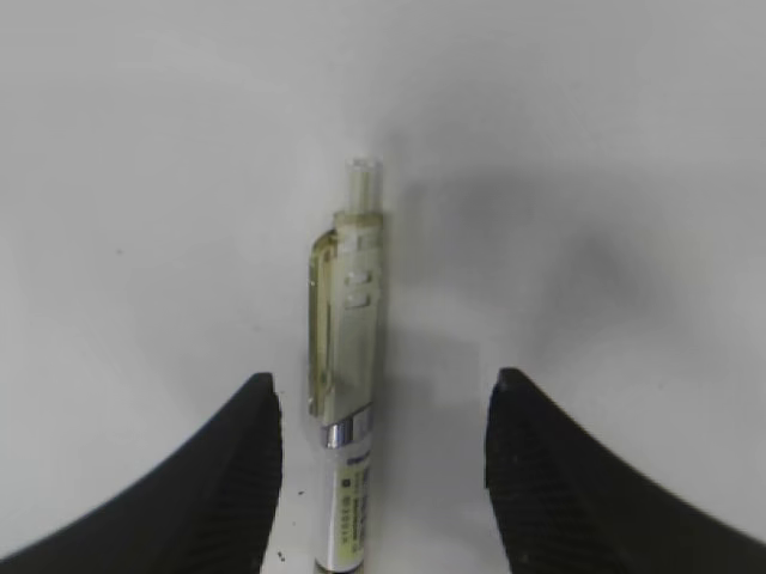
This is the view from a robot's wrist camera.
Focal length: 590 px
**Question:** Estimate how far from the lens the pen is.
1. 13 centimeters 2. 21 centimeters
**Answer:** 1

